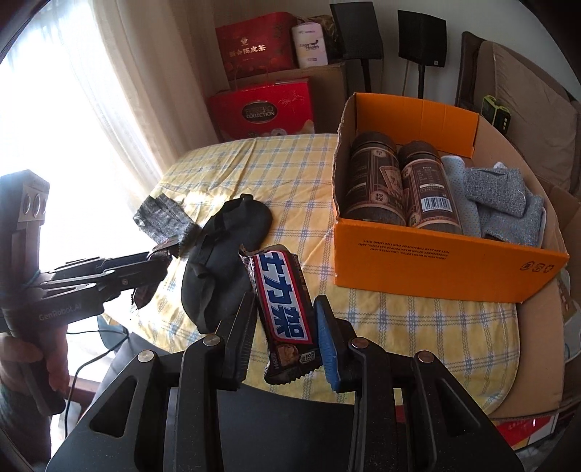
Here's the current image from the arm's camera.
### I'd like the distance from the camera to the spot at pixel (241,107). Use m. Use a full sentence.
The range from the camera to the spot at pixel (241,107) is 0.585 metres.

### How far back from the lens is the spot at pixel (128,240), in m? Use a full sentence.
The spot at pixel (128,240) is at a depth of 0.323 metres.

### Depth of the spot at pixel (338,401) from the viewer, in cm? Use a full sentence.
The depth of the spot at pixel (338,401) is 14.6 centimetres.

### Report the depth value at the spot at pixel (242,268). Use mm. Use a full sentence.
In this image, the depth of the spot at pixel (242,268) is roughly 233 millimetres.

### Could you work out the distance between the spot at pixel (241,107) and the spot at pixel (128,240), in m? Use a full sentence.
The vector from the spot at pixel (241,107) to the spot at pixel (128,240) has a length of 0.504 metres.

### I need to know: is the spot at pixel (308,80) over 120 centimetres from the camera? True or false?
false

